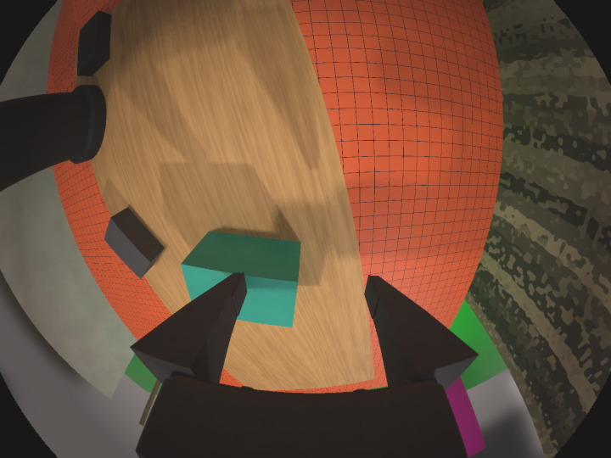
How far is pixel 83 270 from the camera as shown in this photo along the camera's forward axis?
301mm

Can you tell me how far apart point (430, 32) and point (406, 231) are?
7.08 inches

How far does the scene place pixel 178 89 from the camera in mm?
121

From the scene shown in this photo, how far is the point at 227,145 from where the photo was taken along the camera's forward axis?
0.14 m

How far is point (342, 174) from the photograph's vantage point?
15.3 centimetres

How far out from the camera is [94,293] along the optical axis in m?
0.32

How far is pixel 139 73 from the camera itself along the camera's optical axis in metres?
0.11

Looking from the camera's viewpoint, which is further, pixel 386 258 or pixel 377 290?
pixel 386 258

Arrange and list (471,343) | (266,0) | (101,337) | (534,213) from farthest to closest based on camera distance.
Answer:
(471,343) > (101,337) > (534,213) > (266,0)

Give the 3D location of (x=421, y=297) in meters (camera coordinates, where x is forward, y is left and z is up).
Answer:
(0.209, -0.134, -0.079)

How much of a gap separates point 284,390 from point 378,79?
0.49 m

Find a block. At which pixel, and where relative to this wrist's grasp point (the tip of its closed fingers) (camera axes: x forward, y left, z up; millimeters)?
(260, 274), offset (4, 30, 6)

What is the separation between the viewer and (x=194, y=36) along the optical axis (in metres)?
0.10

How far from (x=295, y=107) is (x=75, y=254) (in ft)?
1.92

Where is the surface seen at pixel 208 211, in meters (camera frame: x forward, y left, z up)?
(0.168, 0.084, 0.015)

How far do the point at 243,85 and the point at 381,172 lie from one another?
12.3 centimetres

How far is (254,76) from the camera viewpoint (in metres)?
0.12

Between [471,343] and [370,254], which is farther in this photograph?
[471,343]
